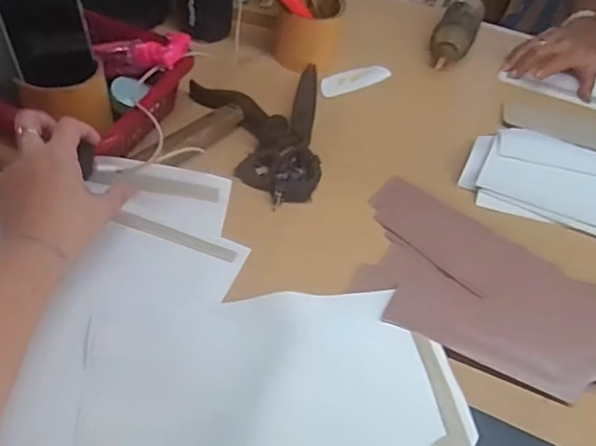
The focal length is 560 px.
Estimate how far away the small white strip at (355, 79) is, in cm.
72.4
